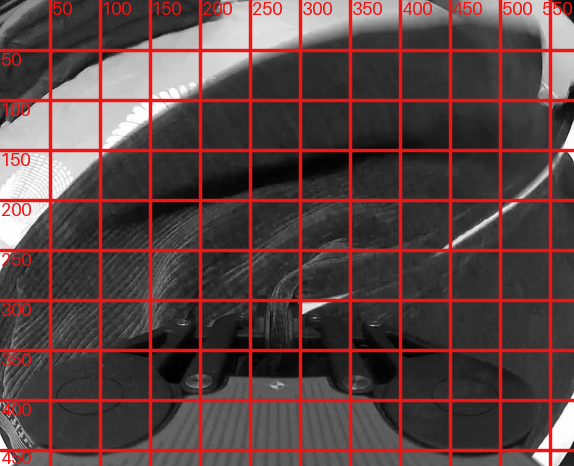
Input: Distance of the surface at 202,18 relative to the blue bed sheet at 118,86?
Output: ~28.0 centimeters.
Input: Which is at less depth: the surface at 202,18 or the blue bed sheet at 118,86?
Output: The blue bed sheet at 118,86.
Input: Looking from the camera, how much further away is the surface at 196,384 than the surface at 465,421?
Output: ~2.0 centimeters.
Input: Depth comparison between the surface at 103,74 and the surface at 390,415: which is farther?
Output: The surface at 103,74.
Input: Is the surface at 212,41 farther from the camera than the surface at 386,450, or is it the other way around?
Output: The surface at 212,41.
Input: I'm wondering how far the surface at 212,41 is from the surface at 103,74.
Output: ~22.6 centimeters.
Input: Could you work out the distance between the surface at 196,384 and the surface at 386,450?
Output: ~4.8 centimeters.
